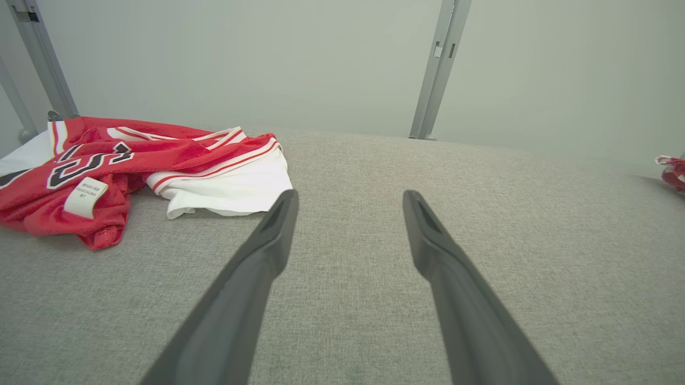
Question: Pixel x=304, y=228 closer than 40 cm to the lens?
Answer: yes

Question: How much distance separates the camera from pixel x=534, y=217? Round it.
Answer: about 28 cm

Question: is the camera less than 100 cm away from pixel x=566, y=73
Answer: yes

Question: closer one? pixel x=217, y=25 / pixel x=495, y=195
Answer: pixel x=495, y=195

